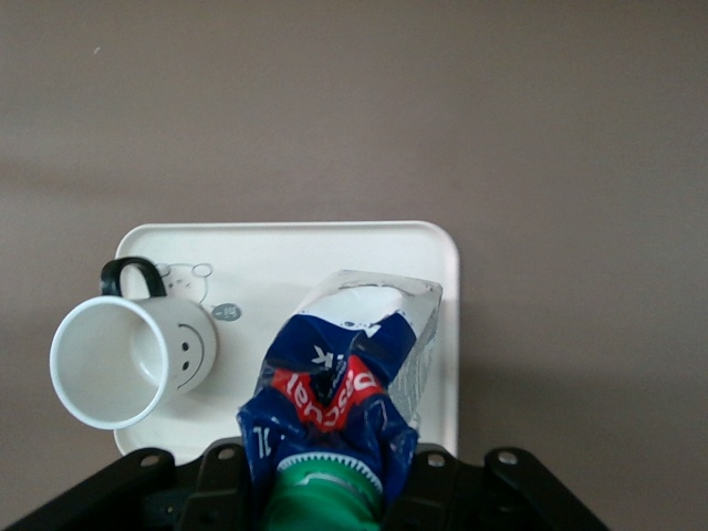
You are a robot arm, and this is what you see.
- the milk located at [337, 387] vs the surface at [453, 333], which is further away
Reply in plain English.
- Depth comparison of the milk located at [337, 387] and the surface at [453, 333]: the farther is the surface at [453, 333].
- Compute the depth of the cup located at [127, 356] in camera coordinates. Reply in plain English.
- In camera coordinates, the cup located at [127, 356] has a depth of 381 mm.
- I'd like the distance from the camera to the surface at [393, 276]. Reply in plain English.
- The surface at [393, 276] lies at roughly 352 mm from the camera.
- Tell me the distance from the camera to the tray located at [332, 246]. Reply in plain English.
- Along the camera's viewing axis, the tray located at [332, 246] is 372 mm out.
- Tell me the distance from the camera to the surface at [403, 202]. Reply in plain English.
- The surface at [403, 202] has a depth from the camera of 367 mm.
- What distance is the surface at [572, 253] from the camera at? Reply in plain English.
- The distance from the camera to the surface at [572, 253] is 346 mm.
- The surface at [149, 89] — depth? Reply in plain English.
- Looking through the camera, the surface at [149, 89] is about 404 mm away.
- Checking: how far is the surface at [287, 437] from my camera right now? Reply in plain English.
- Relative to the camera, the surface at [287, 437] sits at a depth of 110 mm.
